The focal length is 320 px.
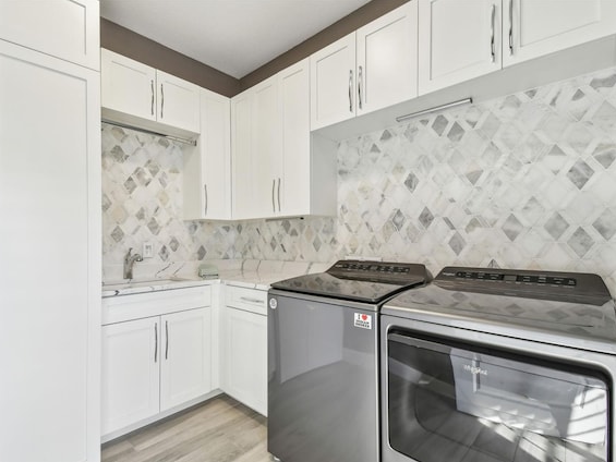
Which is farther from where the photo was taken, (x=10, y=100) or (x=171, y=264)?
(x=171, y=264)

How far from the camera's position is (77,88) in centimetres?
161

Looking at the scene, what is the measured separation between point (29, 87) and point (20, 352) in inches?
47.6

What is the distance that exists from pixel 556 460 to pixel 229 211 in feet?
7.95

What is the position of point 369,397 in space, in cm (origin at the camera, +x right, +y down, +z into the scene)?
(26, 71, 137)

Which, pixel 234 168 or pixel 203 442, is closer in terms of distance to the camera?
pixel 203 442

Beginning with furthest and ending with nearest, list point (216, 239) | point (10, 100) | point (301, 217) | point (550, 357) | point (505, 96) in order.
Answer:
1. point (216, 239)
2. point (301, 217)
3. point (505, 96)
4. point (10, 100)
5. point (550, 357)

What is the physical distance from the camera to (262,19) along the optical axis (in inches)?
85.9

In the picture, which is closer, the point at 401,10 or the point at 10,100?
the point at 10,100

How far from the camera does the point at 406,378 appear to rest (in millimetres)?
1254

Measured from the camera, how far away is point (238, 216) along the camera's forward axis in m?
2.71

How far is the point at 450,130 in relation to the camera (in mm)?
1849

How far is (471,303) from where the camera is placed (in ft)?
4.08

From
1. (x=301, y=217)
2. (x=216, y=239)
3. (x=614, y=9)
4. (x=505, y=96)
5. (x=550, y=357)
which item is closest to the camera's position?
(x=550, y=357)

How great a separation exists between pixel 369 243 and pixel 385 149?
634mm

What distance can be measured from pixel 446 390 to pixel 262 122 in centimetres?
213

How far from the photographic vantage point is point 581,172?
1475mm

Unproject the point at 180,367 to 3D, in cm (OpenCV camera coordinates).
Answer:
(-87, 94, 219)

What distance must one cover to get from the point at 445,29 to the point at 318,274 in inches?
59.0

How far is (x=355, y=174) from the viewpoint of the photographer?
7.48 feet

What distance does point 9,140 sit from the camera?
141 centimetres

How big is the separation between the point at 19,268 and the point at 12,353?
375 mm

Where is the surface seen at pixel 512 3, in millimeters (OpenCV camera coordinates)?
(866, -962, 1367)
